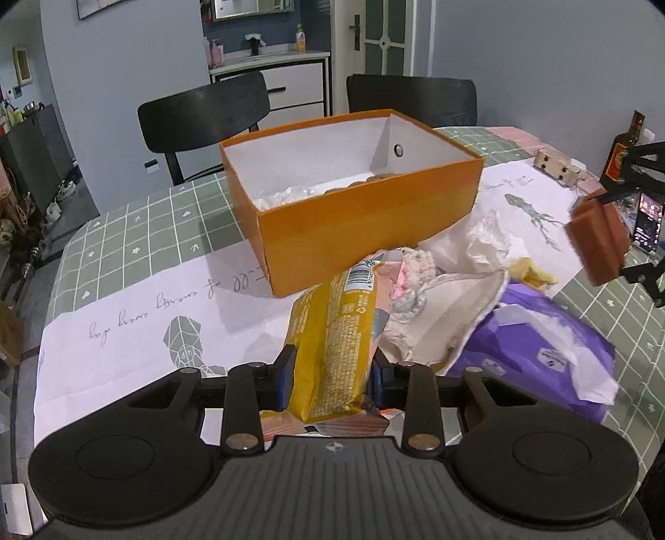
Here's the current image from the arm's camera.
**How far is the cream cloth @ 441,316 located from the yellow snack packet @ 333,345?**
around 7.2 inches

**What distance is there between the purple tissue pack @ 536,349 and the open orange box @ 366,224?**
around 8.2 inches

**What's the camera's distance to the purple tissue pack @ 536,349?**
around 7.9 inches

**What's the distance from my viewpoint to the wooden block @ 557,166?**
around 21.8 inches

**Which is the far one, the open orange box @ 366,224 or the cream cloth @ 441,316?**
the open orange box

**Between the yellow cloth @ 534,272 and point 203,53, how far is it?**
around 73.3 inches

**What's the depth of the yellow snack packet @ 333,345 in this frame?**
around 4.9 inches

